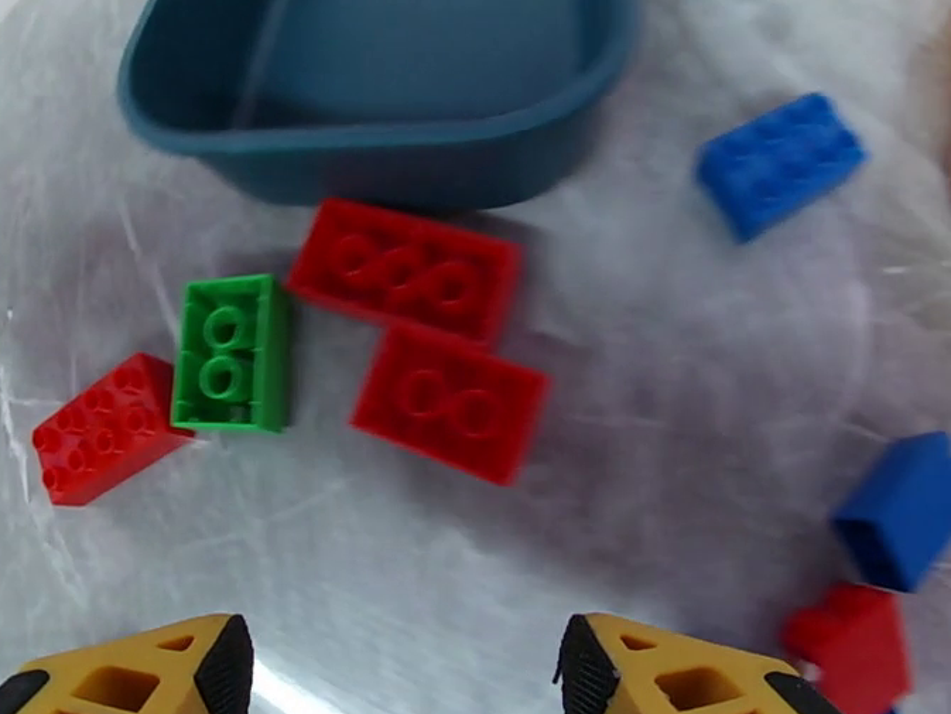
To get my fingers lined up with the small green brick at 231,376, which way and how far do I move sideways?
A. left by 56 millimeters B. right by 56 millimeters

A. left by 56 millimeters

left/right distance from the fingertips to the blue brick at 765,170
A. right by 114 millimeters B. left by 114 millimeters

A. right by 114 millimeters

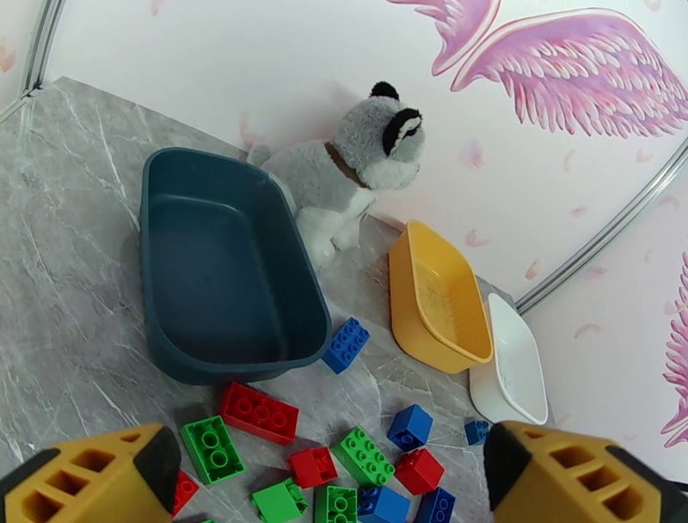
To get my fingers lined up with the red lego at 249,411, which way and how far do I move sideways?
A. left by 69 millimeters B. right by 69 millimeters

A. left by 69 millimeters

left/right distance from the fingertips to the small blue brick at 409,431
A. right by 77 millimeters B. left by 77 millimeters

A. right by 77 millimeters

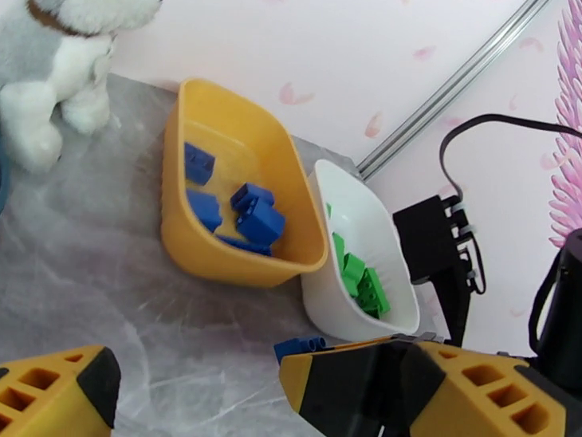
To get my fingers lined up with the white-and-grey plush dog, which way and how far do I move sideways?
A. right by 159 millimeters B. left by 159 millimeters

B. left by 159 millimeters

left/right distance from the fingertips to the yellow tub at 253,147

left by 14 millimeters

